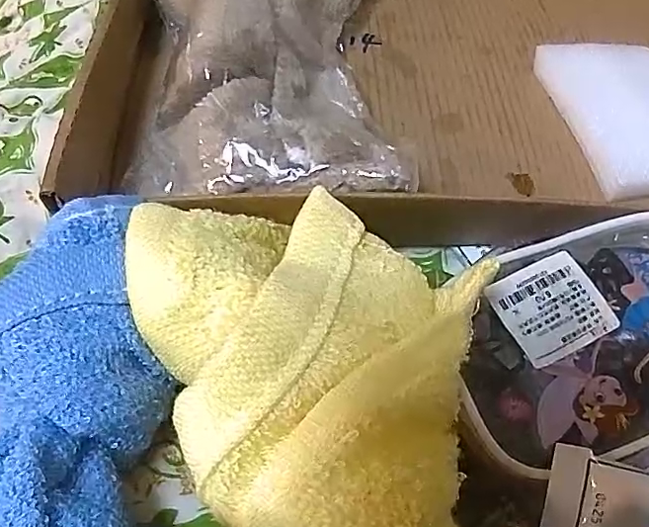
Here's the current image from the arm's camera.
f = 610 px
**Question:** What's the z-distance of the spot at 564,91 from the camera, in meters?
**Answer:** The spot at 564,91 sits about 0.229 m away.

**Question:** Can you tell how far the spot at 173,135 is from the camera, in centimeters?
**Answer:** The camera is 19.9 cm from the spot at 173,135.

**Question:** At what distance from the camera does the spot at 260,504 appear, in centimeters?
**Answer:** Its depth is about 11.5 cm.

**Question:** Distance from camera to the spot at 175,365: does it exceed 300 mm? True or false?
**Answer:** false

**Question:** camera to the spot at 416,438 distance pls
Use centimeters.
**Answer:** Roughly 12.2 cm.

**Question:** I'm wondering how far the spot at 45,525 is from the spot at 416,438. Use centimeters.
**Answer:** roughly 8.3 cm

